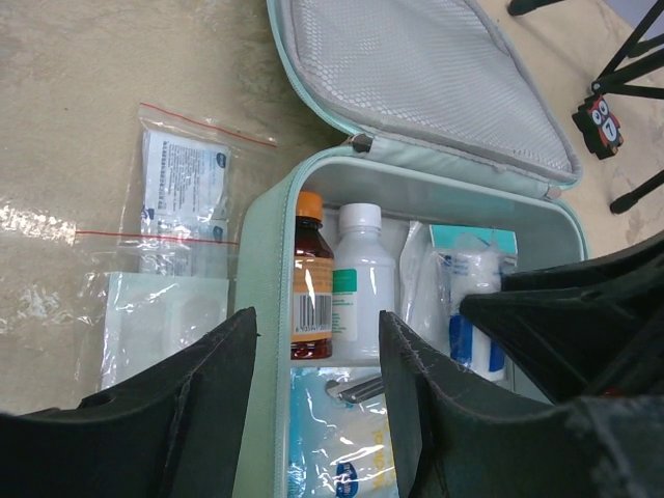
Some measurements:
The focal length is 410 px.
How far is the surface at (181, 161) from me, looking through this camera?
1) 0.116 metres 2) 0.519 metres 3) 0.246 metres 4) 1.094 metres
3
How far is the surface at (525, 266) from me, looking through this camera?
1) 0.771 metres 2) 0.353 metres
2
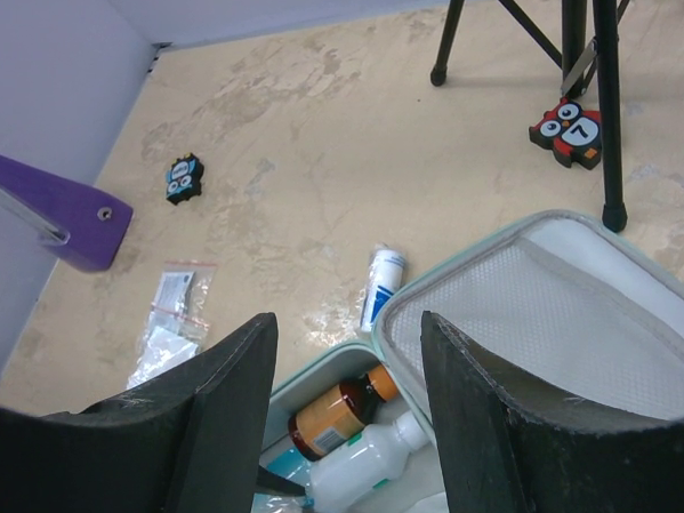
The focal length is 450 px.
How far is the surface at (122, 382) from me, looking through this camera?
1) 0.167 metres 2) 0.553 metres 3) 0.249 metres 4) 0.371 metres
2
How far is the surface at (348, 358) from me, looking through this camera?
1) 0.365 metres 2) 0.137 metres 3) 0.224 metres 4) 0.595 metres
1
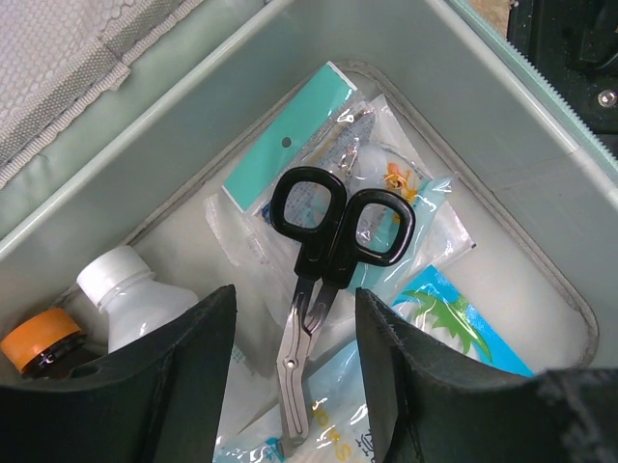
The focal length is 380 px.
How far is the surface at (48, 91) from me, looking through this camera?
1) 0.015 metres 2) 0.057 metres 3) 0.029 metres 4) 0.113 metres
4
How far is the surface at (104, 171) from me, looking through this camera?
1) 0.194 metres 2) 0.063 metres 3) 0.134 metres 4) 0.092 metres
3
